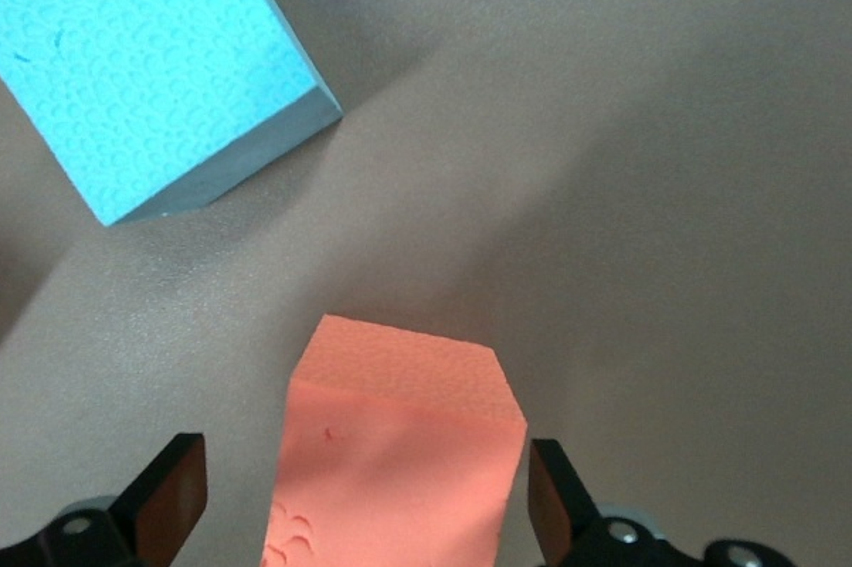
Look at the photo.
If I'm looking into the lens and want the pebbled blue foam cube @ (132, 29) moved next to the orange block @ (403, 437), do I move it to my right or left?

Left.

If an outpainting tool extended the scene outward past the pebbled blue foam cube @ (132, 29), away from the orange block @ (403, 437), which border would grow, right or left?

Left.

